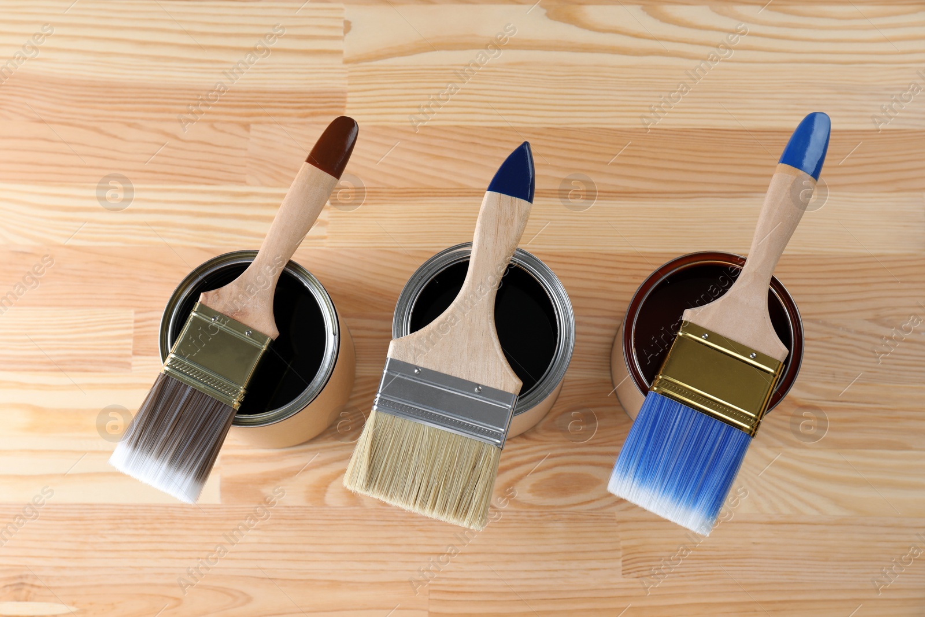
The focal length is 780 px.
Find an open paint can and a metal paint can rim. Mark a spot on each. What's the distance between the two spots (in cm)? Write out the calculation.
Open paint can: at (288, 360), depth ~ 44.3 cm
Metal paint can rim: at (726, 262), depth ~ 43.9 cm
Difference in the image plane ~ 25.4 cm
Depth difference = 44.3 - 43.9 = 0.4 cm
Distance = sqrt(difference in the image plane**2 + depth difference**2) = sqrt(25.4**2 + 0.4**2) = 25.4 cm
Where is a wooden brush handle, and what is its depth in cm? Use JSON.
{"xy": [474, 305], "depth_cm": 39.3}
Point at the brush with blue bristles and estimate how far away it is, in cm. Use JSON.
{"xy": [718, 368], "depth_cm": 39.9}
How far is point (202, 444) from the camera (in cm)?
40.5
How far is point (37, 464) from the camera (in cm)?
51.5
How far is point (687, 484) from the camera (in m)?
0.40
